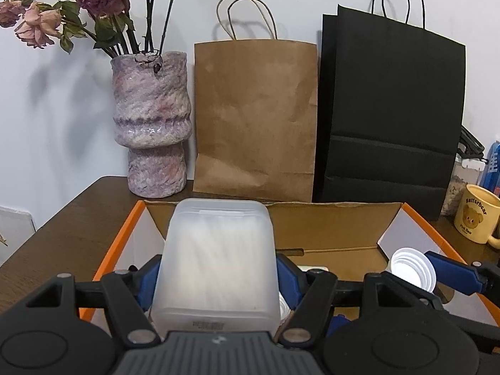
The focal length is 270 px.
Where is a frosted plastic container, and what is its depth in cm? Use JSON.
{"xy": [217, 279], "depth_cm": 11.5}
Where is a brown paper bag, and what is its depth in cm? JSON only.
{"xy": [254, 89], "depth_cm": 39.8}
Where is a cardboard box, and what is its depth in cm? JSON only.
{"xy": [349, 238], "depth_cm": 31.0}
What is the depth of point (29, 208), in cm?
67.5
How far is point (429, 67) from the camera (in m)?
0.283
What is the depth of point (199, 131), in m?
0.458
